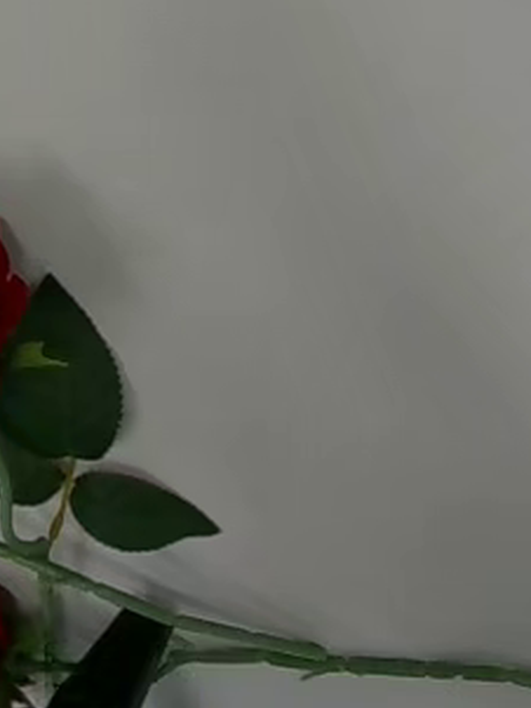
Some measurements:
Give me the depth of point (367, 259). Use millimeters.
Approximately 268mm
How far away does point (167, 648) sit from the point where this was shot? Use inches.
Approximately 15.9in
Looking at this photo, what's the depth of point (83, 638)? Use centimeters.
Approximately 41.8cm
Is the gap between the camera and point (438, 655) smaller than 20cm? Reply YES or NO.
NO
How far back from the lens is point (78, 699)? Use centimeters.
Approximately 34.2cm
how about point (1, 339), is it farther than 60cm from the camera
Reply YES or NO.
NO
